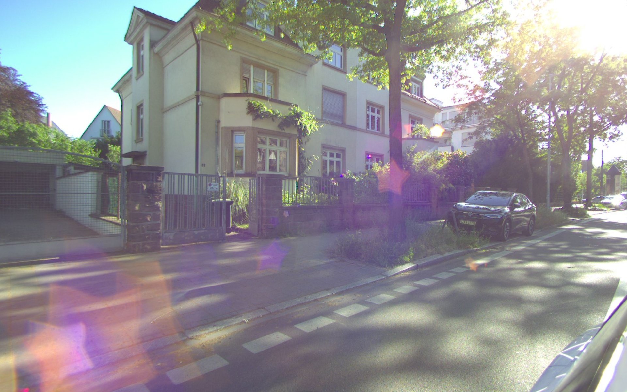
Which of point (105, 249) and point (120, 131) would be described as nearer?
point (105, 249)

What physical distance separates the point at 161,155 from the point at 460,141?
117 feet

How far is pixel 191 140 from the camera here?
45.1 feet

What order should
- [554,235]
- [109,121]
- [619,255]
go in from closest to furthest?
1. [619,255]
2. [554,235]
3. [109,121]

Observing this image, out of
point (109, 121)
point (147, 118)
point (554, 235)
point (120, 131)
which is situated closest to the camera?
point (554, 235)

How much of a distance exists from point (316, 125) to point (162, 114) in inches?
305

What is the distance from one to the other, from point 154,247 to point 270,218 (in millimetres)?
3170

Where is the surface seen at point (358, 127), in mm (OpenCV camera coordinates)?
(3010, -3836, 19917)

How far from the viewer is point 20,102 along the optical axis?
117 feet

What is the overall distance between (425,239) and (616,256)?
4531 mm

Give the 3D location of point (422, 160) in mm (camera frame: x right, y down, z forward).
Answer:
(7452, -1986, 21296)

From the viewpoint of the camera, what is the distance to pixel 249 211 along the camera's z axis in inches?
406

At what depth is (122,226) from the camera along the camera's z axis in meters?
6.82

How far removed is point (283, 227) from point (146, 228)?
12.4 ft

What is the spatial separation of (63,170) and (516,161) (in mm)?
31066

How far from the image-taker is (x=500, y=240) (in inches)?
407

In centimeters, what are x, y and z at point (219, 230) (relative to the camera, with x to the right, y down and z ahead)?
(-233, 95, 843)

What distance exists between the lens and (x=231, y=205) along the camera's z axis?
11.9 meters

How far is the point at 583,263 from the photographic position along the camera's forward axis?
7.17 m

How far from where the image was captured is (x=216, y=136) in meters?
13.6

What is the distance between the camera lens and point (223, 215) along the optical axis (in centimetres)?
846

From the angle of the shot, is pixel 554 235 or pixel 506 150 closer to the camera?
pixel 554 235

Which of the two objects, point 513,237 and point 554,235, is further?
point 554,235
